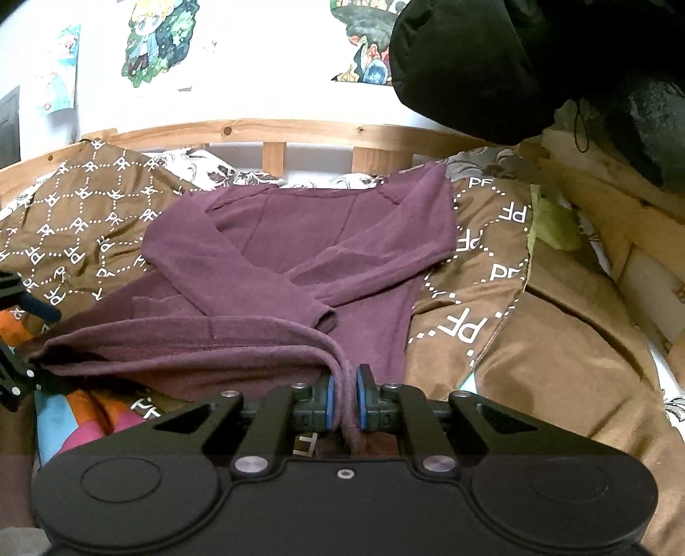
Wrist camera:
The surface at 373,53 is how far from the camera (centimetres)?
53.5 centimeters
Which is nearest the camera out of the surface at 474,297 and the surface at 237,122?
the surface at 474,297
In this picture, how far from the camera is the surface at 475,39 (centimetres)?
24.7 centimeters
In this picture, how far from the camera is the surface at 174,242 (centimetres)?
40.6 centimeters
